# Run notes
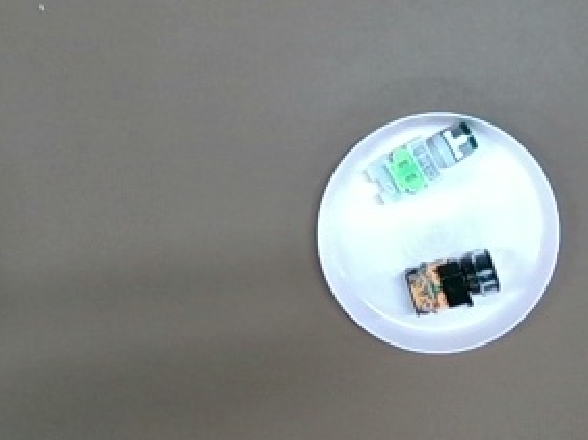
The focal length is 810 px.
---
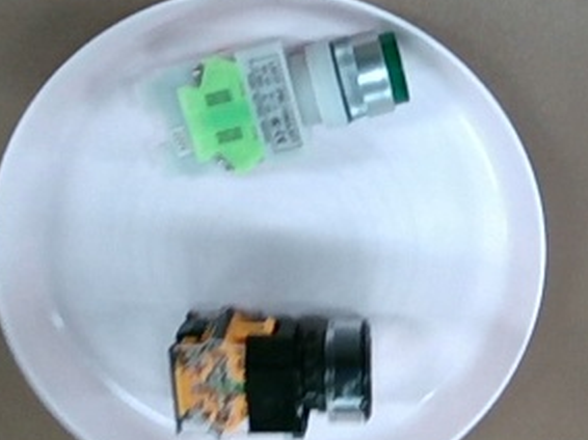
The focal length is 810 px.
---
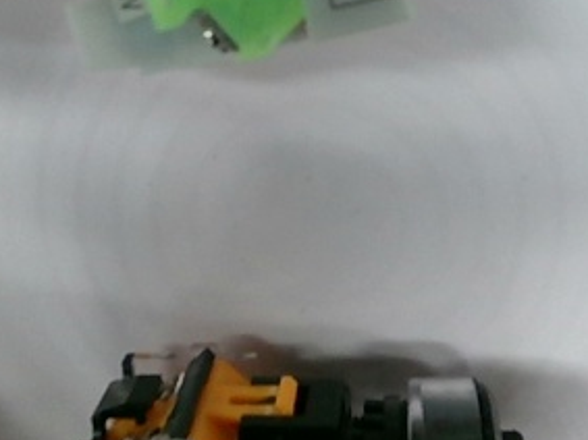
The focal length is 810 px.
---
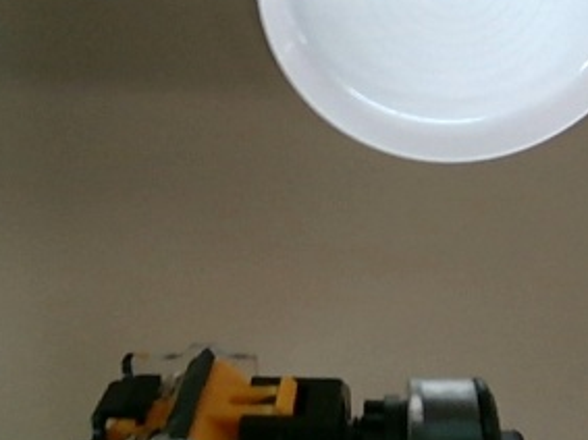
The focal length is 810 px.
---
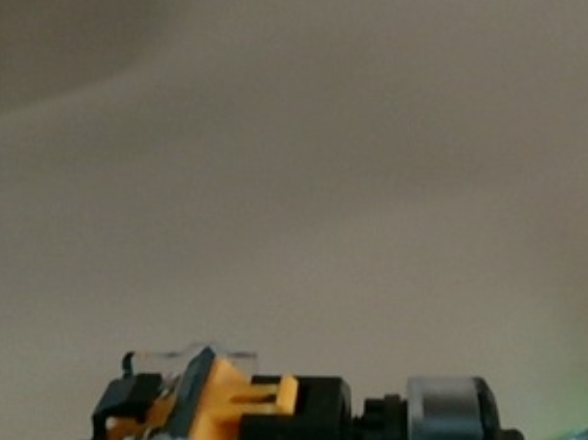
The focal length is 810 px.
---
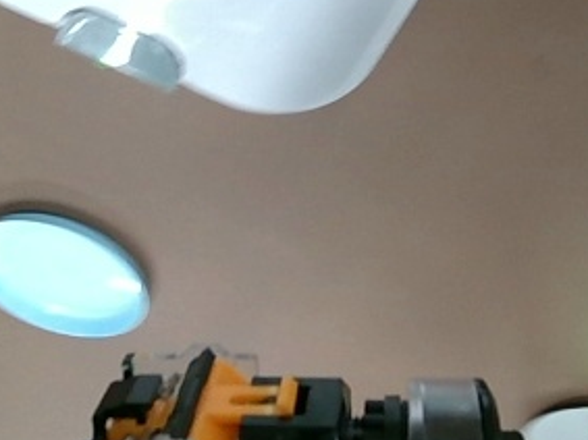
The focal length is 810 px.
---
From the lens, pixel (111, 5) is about 408mm away.
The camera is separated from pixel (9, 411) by 1123mm.
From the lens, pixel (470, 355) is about 838mm away.
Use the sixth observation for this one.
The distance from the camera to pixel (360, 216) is 713mm.
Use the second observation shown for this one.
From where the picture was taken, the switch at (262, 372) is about 268mm away.
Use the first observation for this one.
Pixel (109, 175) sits 639mm from the camera.
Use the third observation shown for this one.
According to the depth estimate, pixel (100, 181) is 146mm from the camera.
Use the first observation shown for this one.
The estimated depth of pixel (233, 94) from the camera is 624mm.
